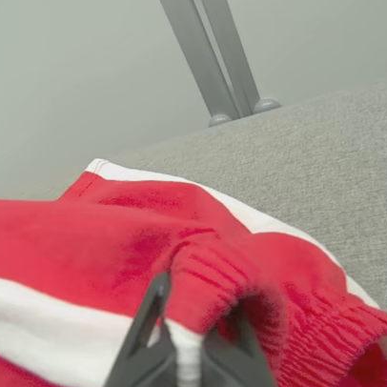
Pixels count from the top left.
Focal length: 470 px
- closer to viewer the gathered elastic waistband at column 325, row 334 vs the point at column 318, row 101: The gathered elastic waistband at column 325, row 334
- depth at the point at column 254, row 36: 0.63 metres
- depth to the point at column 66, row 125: 0.76 metres
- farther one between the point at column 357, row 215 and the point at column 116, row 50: The point at column 116, row 50
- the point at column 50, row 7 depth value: 0.65 metres
